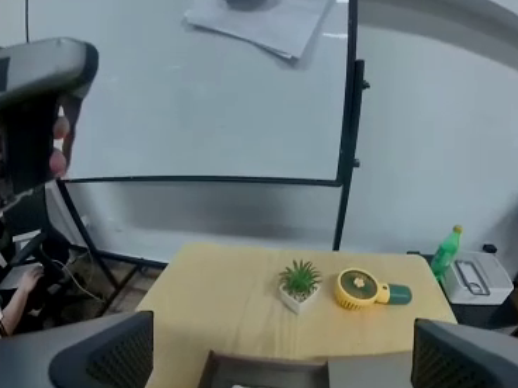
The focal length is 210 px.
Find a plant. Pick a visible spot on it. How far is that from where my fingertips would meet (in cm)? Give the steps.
Where the fingertips would meet: pixel (269, 323), depth ≈ 10.7 cm
Plant: pixel (300, 279), depth ≈ 34.9 cm
Forward = object depth - fingertip depth = 34.9 - 10.7 = 24.2 cm
Right of the fingertips ≈ 3.6 cm
Down from the fingertips ≈ 4.0 cm
Distance = √(forward² + right² + down²) = √(24.2² + 3.6² + 4.0²) = 24.8 cm
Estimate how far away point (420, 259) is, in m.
0.470
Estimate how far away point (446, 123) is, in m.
0.691
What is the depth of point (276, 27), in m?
0.370
